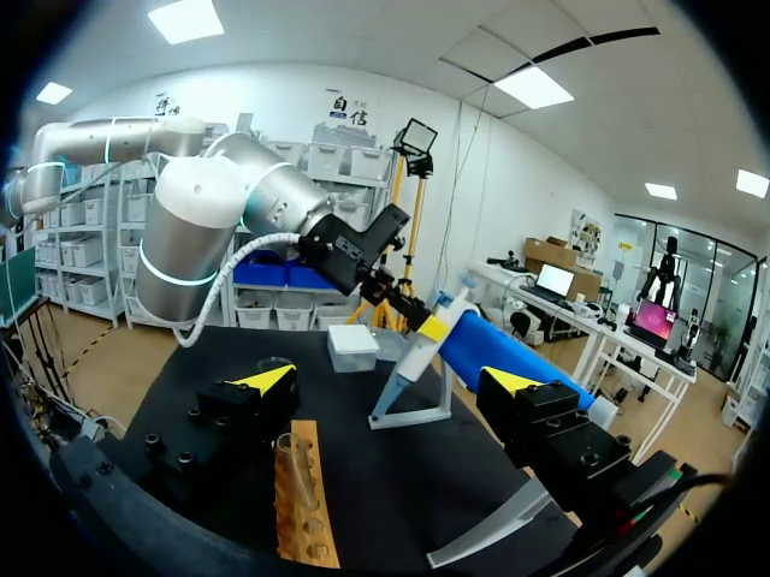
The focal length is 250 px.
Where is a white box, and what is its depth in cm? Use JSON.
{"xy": [351, 349], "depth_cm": 56.1}
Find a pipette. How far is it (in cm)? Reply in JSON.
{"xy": [412, 362], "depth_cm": 30.5}
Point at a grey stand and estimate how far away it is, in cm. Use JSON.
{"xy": [409, 415], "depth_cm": 43.8}
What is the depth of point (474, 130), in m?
2.431
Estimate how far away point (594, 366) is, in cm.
117.5
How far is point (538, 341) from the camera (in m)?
2.509
